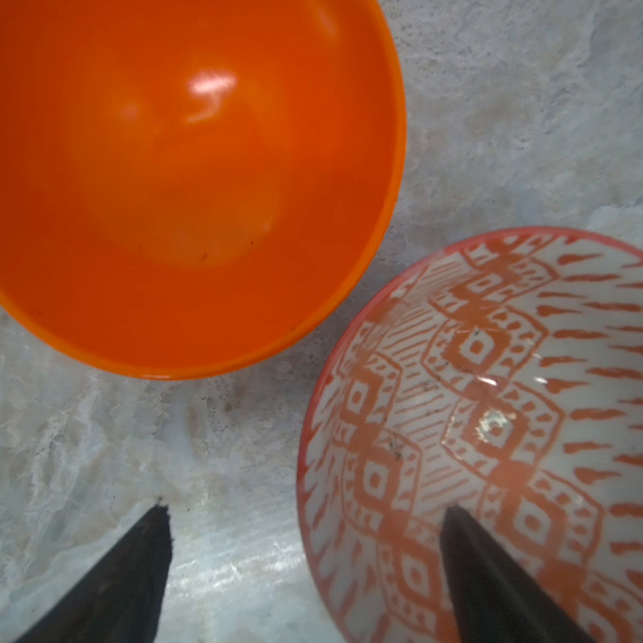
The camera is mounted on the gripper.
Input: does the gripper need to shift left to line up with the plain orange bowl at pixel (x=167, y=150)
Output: Yes.
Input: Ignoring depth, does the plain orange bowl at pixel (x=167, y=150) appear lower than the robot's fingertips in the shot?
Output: No.
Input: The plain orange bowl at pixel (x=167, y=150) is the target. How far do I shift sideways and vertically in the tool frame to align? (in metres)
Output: Aligning the claw with the plain orange bowl at pixel (x=167, y=150) in gripper coordinates takes 0.048m to the left and 0.082m up.
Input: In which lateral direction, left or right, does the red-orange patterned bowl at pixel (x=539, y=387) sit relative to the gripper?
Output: The red-orange patterned bowl at pixel (x=539, y=387) is positioned to the gripper's right.
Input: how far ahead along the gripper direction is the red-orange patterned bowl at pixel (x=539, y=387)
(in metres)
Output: The approach depth from the fingertips to the red-orange patterned bowl at pixel (x=539, y=387) is about 0.046m.
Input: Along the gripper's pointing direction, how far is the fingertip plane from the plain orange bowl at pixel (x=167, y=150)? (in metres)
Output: Moving straight along its axis, the tool tip reaches the level of the plain orange bowl at pixel (x=167, y=150) after 0.065m.
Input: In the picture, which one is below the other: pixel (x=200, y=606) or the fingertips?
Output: In the picture, pixel (x=200, y=606) is below the fingertips.
